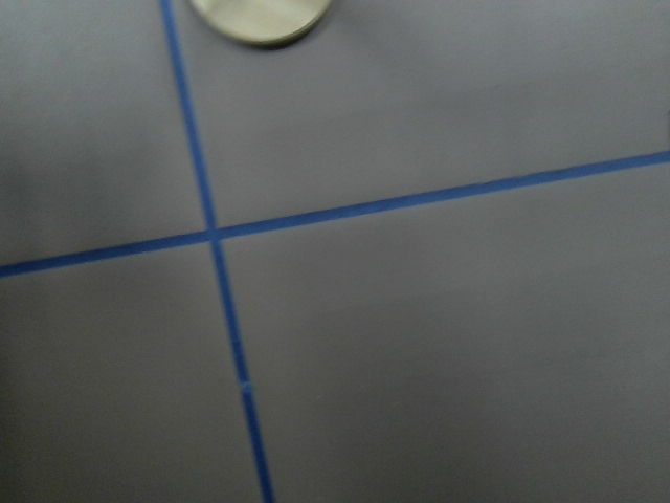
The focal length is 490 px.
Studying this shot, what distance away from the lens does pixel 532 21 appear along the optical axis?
1.320ft

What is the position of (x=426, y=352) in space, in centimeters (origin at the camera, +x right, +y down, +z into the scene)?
(7.8, 8.4, 41.6)

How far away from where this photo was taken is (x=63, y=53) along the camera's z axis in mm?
408

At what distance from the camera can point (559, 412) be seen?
417mm

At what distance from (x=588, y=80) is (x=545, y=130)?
0.054m

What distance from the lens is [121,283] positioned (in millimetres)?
416

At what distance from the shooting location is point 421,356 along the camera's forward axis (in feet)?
1.364

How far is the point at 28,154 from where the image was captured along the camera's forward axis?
412mm

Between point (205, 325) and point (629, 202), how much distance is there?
0.373m

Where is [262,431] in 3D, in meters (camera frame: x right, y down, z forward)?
(-0.063, 0.153, 0.421)

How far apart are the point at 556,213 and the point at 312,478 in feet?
1.010

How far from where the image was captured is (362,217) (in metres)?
0.411

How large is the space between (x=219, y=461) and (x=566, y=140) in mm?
402

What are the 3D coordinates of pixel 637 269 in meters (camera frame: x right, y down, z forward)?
(0.255, 0.013, 0.411)

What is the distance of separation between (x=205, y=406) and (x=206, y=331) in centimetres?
6.5

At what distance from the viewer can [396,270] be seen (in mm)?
412

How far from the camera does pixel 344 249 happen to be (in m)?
0.412

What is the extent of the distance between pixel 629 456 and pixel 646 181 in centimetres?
23.6
